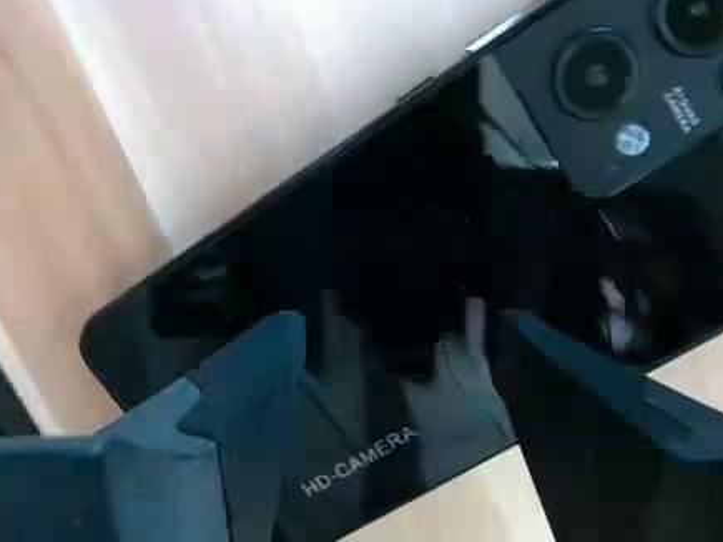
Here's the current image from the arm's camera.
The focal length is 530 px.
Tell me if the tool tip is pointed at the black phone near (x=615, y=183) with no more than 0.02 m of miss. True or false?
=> False.
